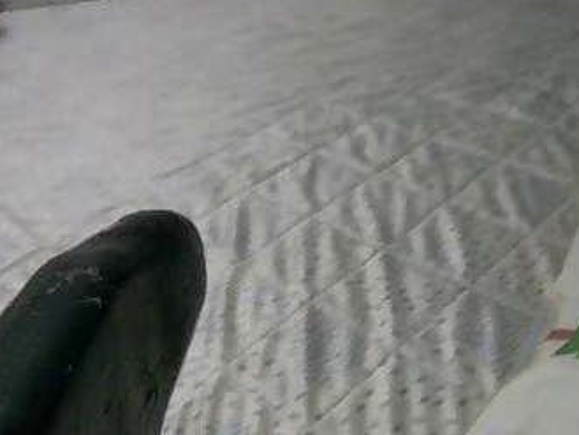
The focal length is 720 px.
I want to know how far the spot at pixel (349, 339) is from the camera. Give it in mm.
577 mm from the camera.
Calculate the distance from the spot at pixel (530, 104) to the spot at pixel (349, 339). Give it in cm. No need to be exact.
Best guess: 41 cm.
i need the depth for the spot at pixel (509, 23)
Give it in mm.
It's 1016 mm away.
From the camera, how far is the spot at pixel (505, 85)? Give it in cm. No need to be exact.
Approximately 87 cm.
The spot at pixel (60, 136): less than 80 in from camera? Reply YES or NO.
YES
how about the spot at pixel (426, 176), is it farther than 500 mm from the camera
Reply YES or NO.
YES
